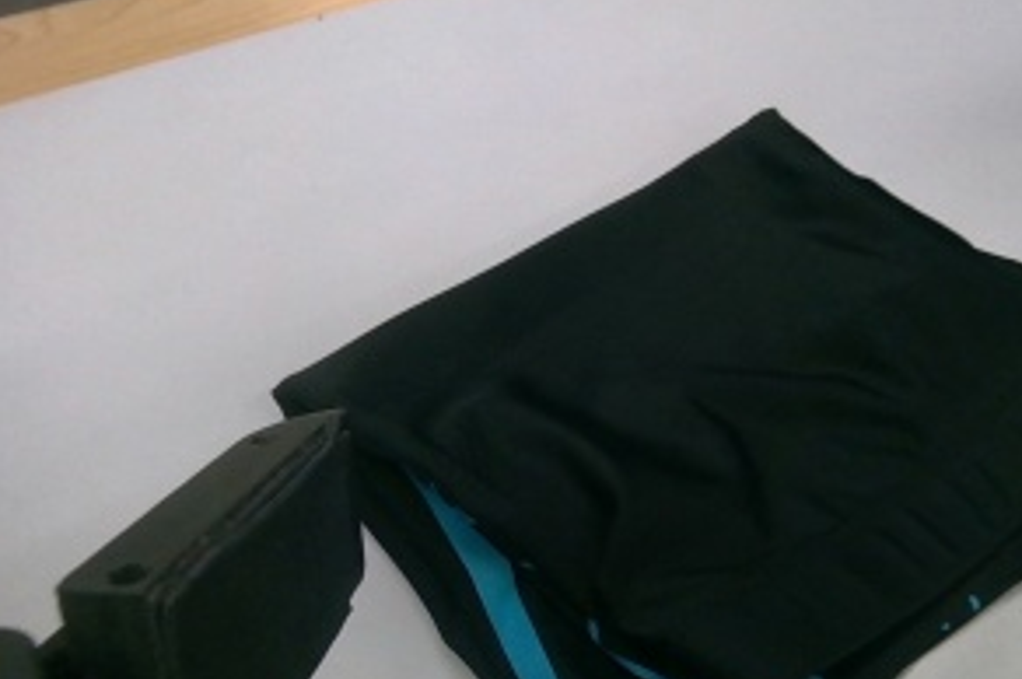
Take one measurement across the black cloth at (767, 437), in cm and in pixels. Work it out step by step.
Physical size ≈ 16.2 cm
Opposite edges: (605, 209), (919, 652)
Size in the image = √((919 − 605)² + (652 − 209)²) = 543 px
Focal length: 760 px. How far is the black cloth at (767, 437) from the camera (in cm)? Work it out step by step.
Distance = focal length × physical size / size in the image = 760 × 16.2 / 543 = 22.7 cm
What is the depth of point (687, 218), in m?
0.255
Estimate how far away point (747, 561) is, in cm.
17.5
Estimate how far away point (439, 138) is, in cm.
28.6
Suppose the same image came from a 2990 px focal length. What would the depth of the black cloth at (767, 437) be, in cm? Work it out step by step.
Distance = focal length × physical size / size in the image = 2990 × 16.2 / 543 = 89.2 cm
